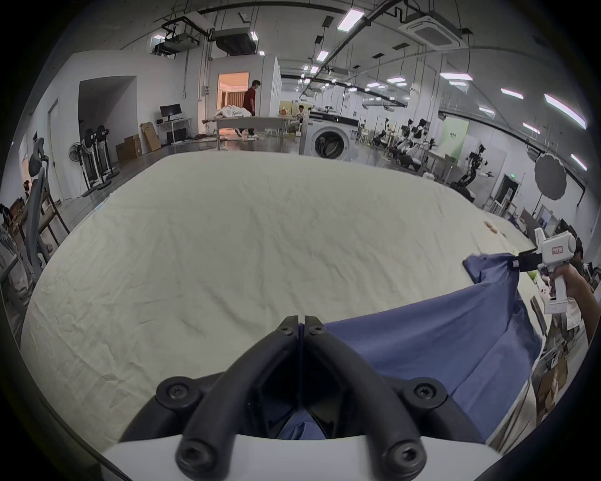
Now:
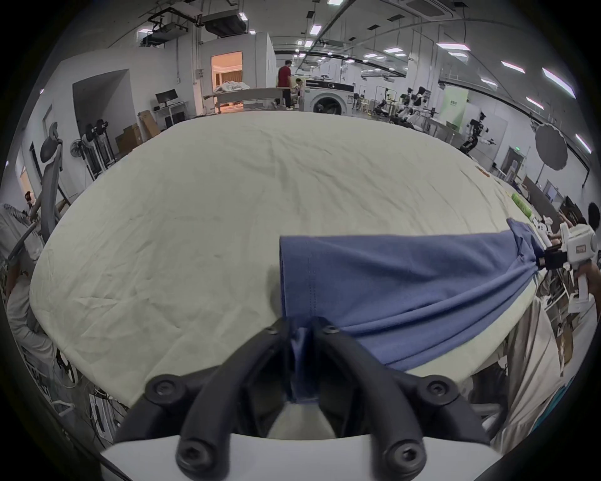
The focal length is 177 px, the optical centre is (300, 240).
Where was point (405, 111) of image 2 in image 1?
[405, 143]
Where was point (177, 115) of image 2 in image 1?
[178, 131]
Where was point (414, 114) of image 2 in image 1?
[414, 146]
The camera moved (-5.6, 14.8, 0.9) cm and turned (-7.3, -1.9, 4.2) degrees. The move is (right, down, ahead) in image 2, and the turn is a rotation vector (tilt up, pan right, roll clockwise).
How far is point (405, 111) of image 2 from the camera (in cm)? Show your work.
Same point in image 1: (405, 143)
Lens distortion: too large to triangulate
Depth ≈ 384.2 cm
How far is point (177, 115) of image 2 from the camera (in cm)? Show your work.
Same point in image 1: (178, 131)
Lens distortion: too large to triangulate
Depth ≈ 356.6 cm
